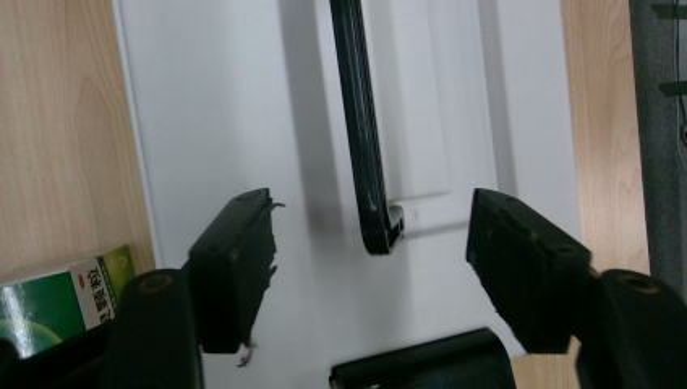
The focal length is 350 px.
**Report the depth value at the surface at (605, 44). Measure in cm.**
Roughly 33.1 cm from the viewpoint.

**how much further back is the surface at (102, 93) compared to the surface at (250, 67)
Measure in cm.**
11.5 cm farther.

**Need depth of the handle at (365, 162) from the camera. Measure in cm.**
Depth: 11.4 cm.

**Distance of the surface at (661, 245) from the lens in cm?**
About 115.9 cm.

**Checking: how far is the surface at (287, 367) from the handle at (365, 162) in cm?**
Just about 8.0 cm.

**The surface at (287, 367) is how far from the camera in cm?**
I'd say 12.8 cm.

**Find the distance between the surface at (102, 93) and the surface at (661, 245). Measure in cm.**
My estimate is 154.8 cm.

**Distance of the surface at (221, 159) from camera < 20 cm?**
Yes.

